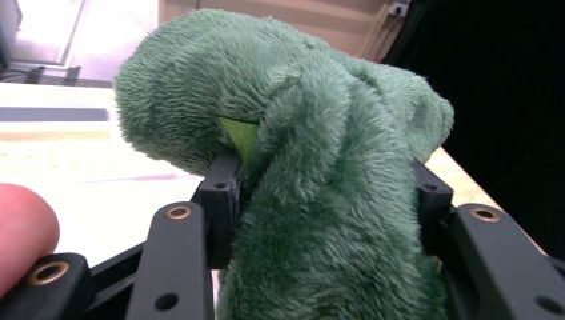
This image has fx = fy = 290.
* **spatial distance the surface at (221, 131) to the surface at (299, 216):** 1.5 in.
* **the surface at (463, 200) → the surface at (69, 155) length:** 19.9 in.
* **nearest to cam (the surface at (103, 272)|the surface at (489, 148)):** The surface at (103, 272).
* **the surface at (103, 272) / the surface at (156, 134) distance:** 1.8 in.
